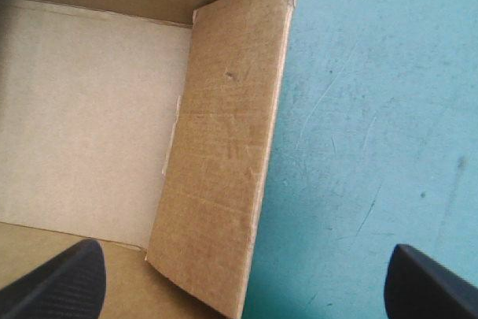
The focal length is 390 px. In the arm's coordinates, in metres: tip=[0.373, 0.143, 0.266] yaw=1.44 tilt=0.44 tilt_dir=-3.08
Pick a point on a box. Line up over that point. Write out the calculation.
Box: pixel (135, 104)
Going straight down, the gripper lands at: (254, 246)
Gap right in the picture ≈ -0.103 m
Gap up in the picture ≈ 0.093 m
Picture right, in the arm's axes = (cos(yaw), sin(yaw)) = (cos(1.44), sin(1.44)) = (0.130, 0.991)
Picture up, in the arm's axes = (-sin(yaw), cos(yaw)) = (-0.991, 0.130)
Move = gap right * picture right + gap up * picture up = -0.103 * (0.130, 0.991) + 0.093 * (-0.991, 0.130) = (-0.106, -0.090) m
Target = tip + move = (0.373, 0.143) + (-0.106, -0.090) = (0.267, 0.053) m
Length of the move = sqrt((-0.106)^2 + (-0.090)^2) = 0.139 m
Lined up already (within 0.02 m)? 0.139 >= 0.02, so no
